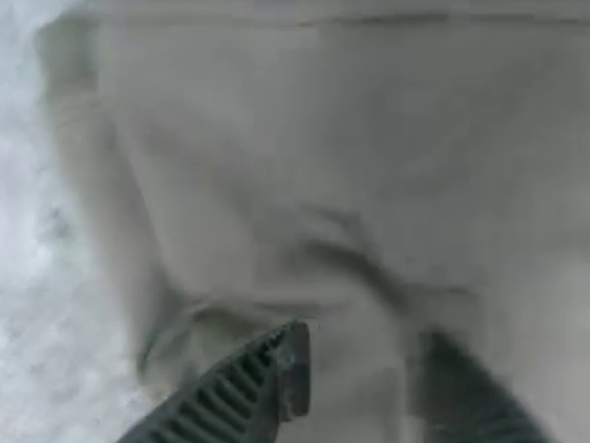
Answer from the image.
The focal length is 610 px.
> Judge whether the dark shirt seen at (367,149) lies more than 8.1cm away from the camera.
Yes.
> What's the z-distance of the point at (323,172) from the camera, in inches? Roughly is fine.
Approximately 8in.
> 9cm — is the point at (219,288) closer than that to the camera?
No.
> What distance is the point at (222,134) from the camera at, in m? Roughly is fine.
Approximately 0.20m.
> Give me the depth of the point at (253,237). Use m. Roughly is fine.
Approximately 0.20m.
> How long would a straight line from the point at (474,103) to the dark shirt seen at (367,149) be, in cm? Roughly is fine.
Approximately 4cm.
